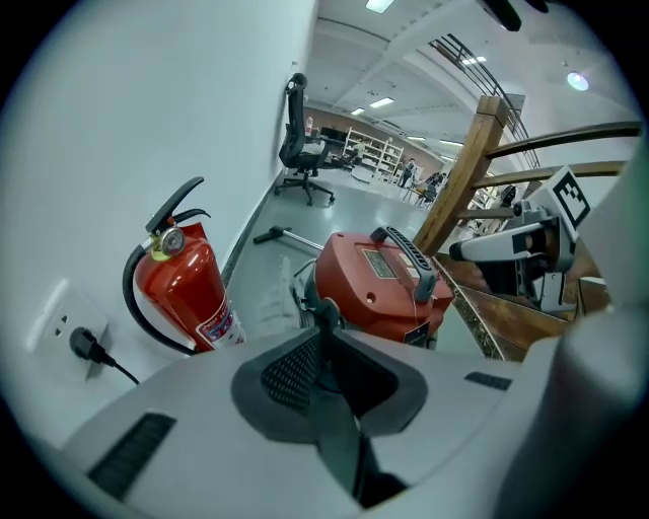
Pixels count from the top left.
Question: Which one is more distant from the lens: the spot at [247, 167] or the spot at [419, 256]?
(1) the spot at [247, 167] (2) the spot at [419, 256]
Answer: (1) the spot at [247, 167]

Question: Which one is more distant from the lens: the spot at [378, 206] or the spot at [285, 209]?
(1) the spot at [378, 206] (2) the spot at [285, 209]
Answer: (1) the spot at [378, 206]

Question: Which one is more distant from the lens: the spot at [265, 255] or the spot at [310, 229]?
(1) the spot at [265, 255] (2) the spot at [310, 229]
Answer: (2) the spot at [310, 229]

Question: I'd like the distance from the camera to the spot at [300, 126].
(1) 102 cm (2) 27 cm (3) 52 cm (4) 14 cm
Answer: (1) 102 cm

